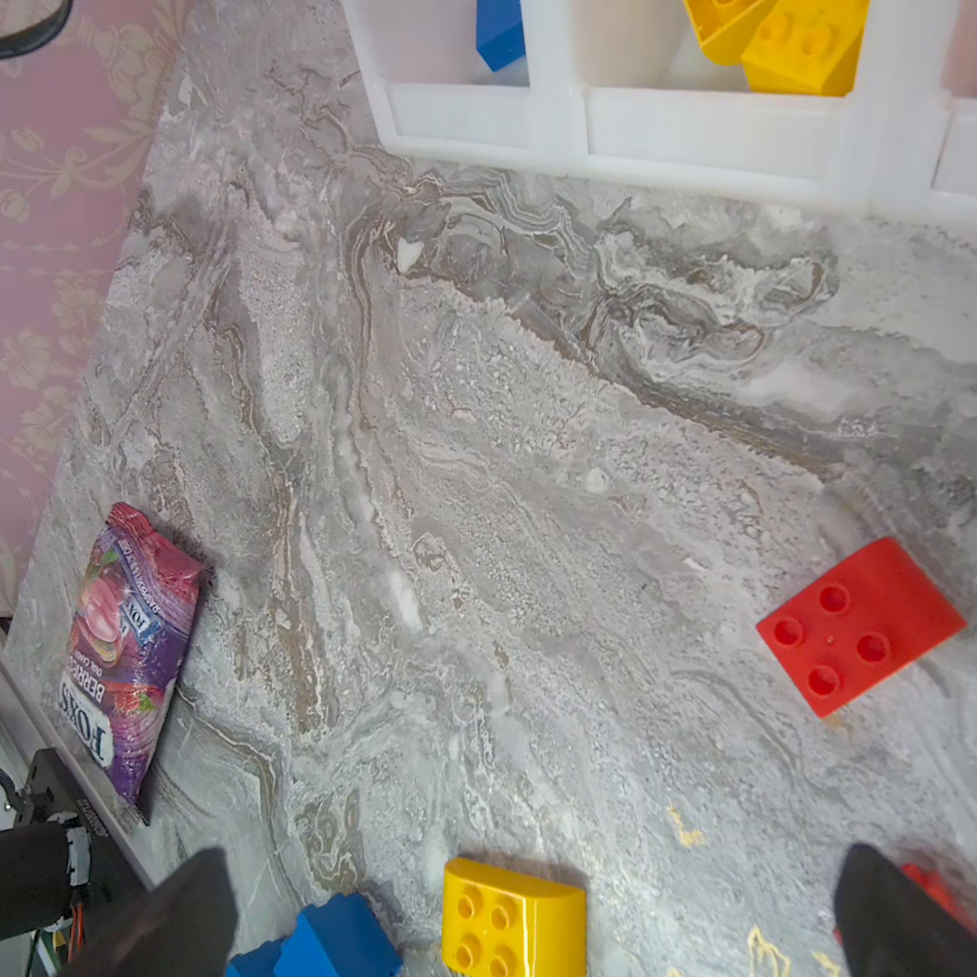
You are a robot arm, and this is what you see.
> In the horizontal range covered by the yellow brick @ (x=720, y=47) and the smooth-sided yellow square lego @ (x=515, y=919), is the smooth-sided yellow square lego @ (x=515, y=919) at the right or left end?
left
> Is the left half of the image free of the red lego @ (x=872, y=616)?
yes
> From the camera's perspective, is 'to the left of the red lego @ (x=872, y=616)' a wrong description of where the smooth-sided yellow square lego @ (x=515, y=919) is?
no
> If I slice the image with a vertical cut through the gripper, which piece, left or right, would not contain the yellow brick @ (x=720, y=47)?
left
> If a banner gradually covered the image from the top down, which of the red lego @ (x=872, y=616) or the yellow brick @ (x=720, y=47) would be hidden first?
the yellow brick
